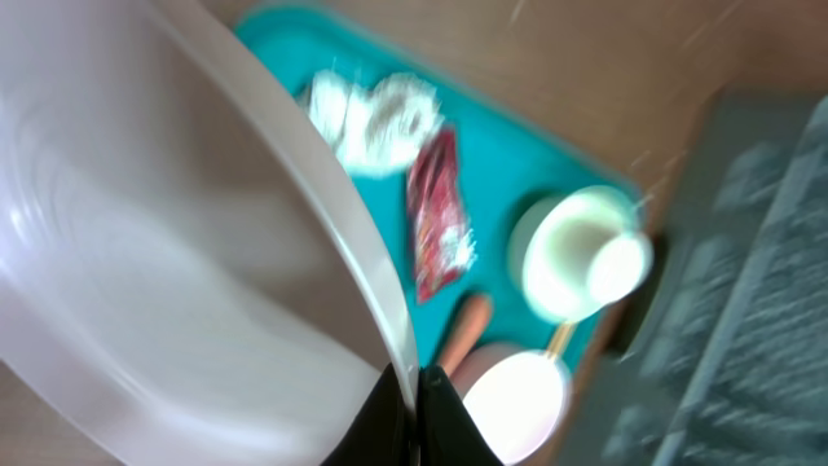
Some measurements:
**Question:** I need the length of the red snack wrapper.
(A) 201 millimetres (B) 43 millimetres (C) 120 millimetres (D) 72 millimetres
**Answer:** C

**Question:** How much distance separates the camera from the red snack wrapper?
(A) 350 millimetres (B) 204 millimetres
**Answer:** A

**Question:** please estimate depth for the teal tray
(A) 2821 millimetres (B) 375 millimetres (C) 1439 millimetres (D) 734 millimetres
**Answer:** B

